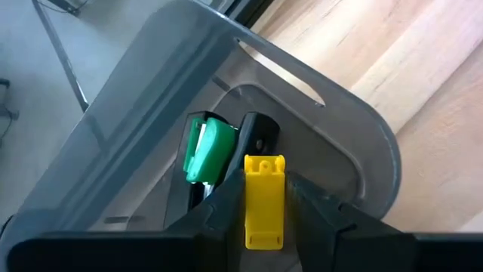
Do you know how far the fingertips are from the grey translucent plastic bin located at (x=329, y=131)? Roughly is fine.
7 cm, roughly.
